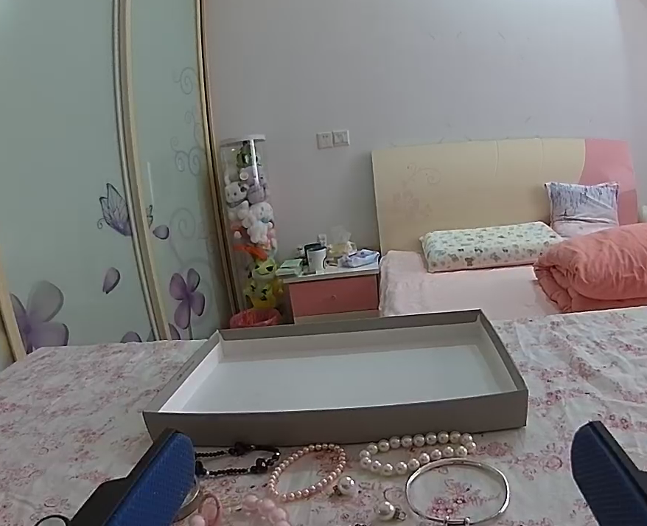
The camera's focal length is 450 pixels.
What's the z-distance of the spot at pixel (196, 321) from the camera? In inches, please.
83.9 in.
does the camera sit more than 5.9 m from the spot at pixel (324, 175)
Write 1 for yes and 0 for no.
0
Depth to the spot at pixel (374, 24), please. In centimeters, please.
Close to 223.7 cm.
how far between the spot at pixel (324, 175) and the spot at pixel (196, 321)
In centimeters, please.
They're about 101.5 cm apart.
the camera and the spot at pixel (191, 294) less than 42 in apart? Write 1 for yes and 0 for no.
0
